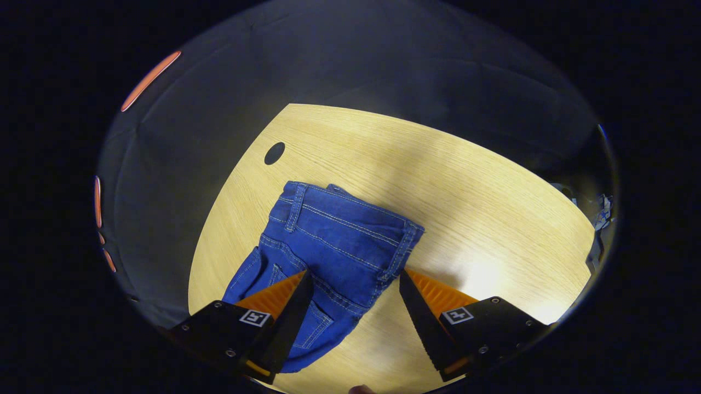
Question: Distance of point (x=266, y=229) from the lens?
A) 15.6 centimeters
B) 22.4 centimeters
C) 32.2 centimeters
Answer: B)

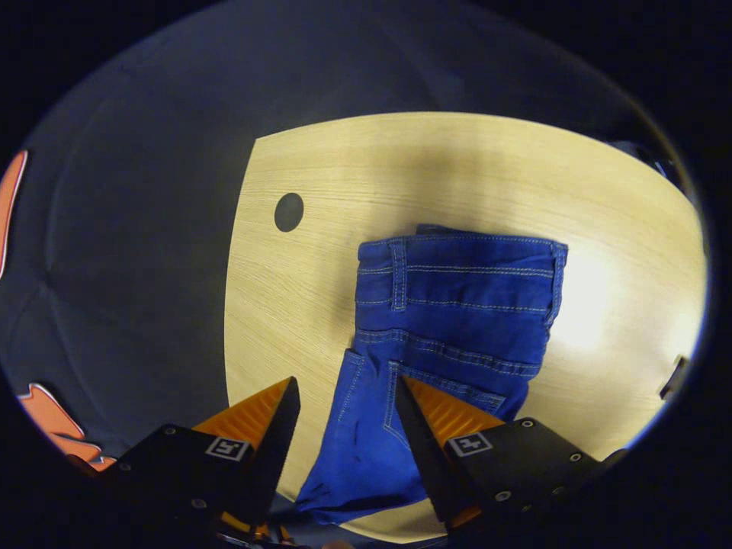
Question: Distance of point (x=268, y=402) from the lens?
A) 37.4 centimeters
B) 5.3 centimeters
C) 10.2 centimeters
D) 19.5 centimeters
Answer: C)

